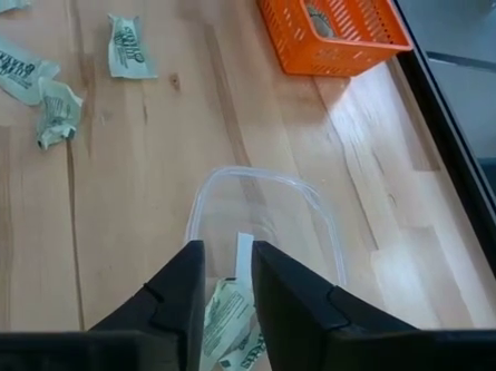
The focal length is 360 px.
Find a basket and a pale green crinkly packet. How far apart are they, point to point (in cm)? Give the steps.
Basket: pixel (313, 57), depth ≈ 30.8 cm
Pale green crinkly packet: pixel (61, 105), depth ≈ 23.1 cm
Difference in the image plane ≈ 19.4 cm
Depth difference = 30.8 − 23.1 = 7.7 cm
Total distance = √(difference in the image plane² + depth difference²) = √(19.4² + 7.7²) = 20.9 cm
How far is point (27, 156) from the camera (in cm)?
22.3
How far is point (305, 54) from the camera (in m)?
0.302
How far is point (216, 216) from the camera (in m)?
0.253
